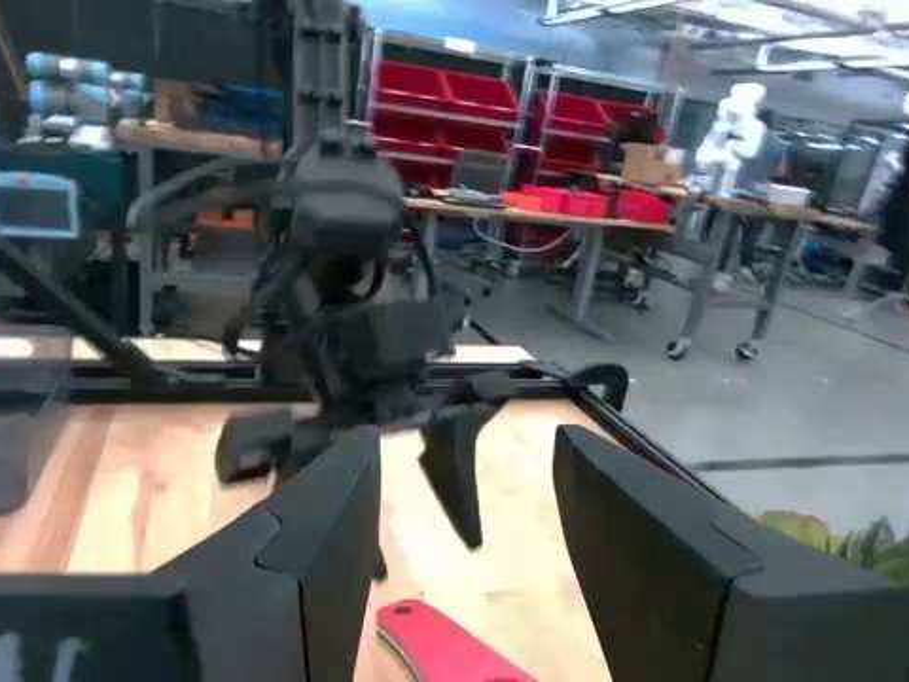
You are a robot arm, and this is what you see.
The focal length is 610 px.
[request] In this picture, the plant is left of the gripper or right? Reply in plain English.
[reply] right
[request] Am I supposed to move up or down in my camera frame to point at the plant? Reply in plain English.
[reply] Down, in the image.
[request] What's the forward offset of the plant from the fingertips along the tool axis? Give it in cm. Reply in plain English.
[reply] Looks like 18.7 centimetres.
